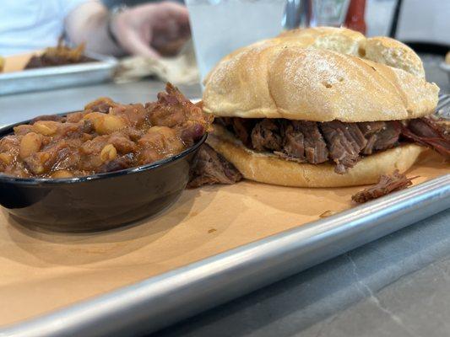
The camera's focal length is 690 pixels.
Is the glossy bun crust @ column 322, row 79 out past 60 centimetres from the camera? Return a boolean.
false
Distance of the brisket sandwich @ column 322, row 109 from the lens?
31.3 centimetres
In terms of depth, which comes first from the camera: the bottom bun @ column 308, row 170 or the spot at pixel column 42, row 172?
the spot at pixel column 42, row 172
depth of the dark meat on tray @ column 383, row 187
30.5 centimetres
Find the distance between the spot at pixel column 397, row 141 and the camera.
34.3 centimetres
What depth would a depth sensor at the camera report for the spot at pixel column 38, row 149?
28.9 centimetres
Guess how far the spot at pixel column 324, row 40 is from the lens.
36.7 centimetres
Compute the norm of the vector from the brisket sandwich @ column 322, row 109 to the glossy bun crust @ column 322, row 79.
1.6 centimetres
